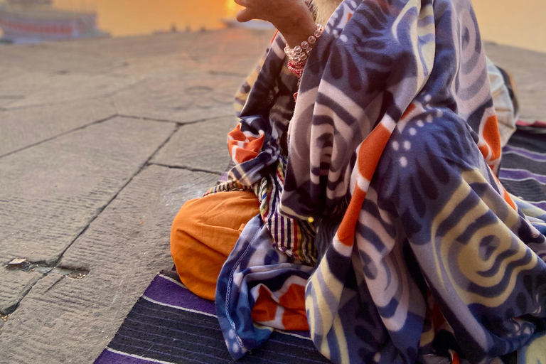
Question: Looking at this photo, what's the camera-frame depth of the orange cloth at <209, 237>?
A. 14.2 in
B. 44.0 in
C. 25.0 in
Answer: B

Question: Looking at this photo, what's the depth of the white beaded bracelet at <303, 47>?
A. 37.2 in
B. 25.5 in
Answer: A

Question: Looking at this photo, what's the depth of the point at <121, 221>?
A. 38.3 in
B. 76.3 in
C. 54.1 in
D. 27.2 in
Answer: C

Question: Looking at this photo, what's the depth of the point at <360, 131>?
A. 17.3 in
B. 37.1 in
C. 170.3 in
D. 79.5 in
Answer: B

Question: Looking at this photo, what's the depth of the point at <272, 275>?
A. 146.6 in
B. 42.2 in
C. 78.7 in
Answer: B

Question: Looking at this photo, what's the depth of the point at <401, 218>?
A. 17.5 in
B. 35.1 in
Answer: B

